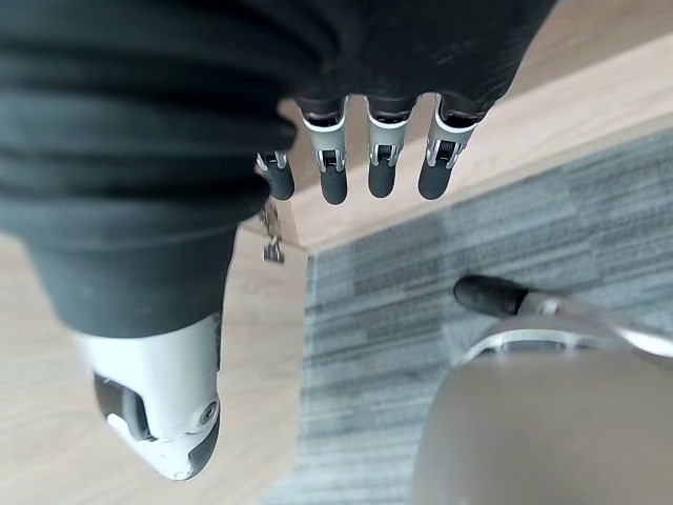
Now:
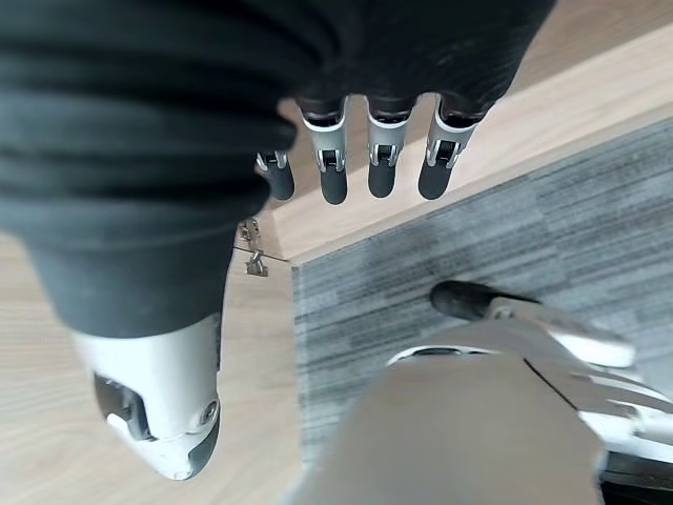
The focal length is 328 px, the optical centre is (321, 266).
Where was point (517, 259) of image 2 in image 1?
[548, 254]
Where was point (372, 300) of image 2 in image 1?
[391, 292]
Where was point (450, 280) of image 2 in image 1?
[475, 274]
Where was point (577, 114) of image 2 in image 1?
[620, 103]
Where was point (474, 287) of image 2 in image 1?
[502, 283]
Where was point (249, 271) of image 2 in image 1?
[267, 257]
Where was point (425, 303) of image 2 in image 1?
[447, 297]
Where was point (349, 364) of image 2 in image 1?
[363, 359]
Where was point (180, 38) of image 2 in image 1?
on the gripper
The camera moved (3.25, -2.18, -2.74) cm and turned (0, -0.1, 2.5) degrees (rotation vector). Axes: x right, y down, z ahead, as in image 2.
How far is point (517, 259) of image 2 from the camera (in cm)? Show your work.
Match in image 1: (548, 254)
Lens distortion: small
Corrected for the turn = (548, 254) rotated by (0, 0.1, -2.5) degrees = (548, 244)
Disparity in x = 548 - 517 = 31 px
Pixels from centre = 548 - 321 = 227 px
Depth = (focal length * move right - pixels from centre * move ahead) / disparity = (328 * 3.25 - 227 * (-2.74)) / 31 = (1066 - (-621.98)) / 31 = 1687.98 / 31 = 54.5 cm
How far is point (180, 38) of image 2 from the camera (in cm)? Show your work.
Match in image 1: it moves with the camera, so can't triangulate
Depth by eye: about 4.0 cm
